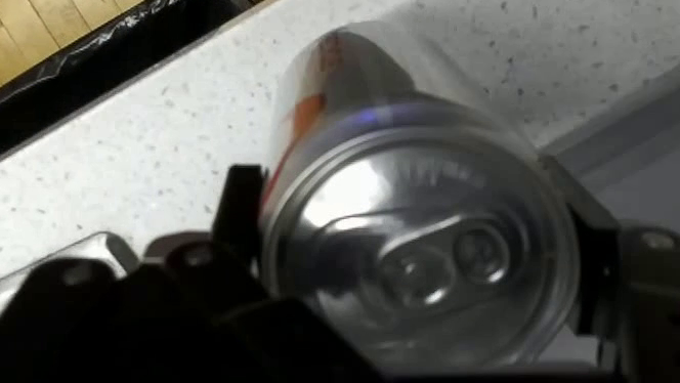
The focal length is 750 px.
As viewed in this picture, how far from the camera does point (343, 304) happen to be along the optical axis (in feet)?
0.44

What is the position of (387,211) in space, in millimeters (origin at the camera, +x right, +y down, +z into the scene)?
(8, 3, 130)

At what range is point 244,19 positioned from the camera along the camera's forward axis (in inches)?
10.29

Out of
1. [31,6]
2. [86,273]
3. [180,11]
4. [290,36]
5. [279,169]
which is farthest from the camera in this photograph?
[31,6]

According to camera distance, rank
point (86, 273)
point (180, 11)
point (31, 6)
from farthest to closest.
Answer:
point (31, 6)
point (180, 11)
point (86, 273)

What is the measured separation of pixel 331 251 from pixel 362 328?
1.5 centimetres

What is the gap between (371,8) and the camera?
0.26 m

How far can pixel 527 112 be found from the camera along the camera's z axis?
27.2cm

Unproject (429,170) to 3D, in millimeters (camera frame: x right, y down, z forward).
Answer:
(15, -4, 130)

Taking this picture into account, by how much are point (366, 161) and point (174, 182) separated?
16.1 cm

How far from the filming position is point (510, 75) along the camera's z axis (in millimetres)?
267

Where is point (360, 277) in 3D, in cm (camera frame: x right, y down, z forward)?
(0.3, 1.5, 13.2)

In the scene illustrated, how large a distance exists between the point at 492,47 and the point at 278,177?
15.0cm

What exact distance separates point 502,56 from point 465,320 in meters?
0.15

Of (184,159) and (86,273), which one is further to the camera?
(184,159)

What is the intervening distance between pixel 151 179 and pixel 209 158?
0.02 m

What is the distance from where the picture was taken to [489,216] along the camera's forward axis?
0.13m

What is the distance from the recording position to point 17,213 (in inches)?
11.02

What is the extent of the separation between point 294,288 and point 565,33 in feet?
0.56

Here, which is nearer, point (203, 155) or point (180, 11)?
point (203, 155)

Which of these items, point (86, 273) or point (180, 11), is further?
point (180, 11)

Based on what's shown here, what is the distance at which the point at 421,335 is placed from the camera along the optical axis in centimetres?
13.6

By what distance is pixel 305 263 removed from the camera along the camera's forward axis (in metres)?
0.13
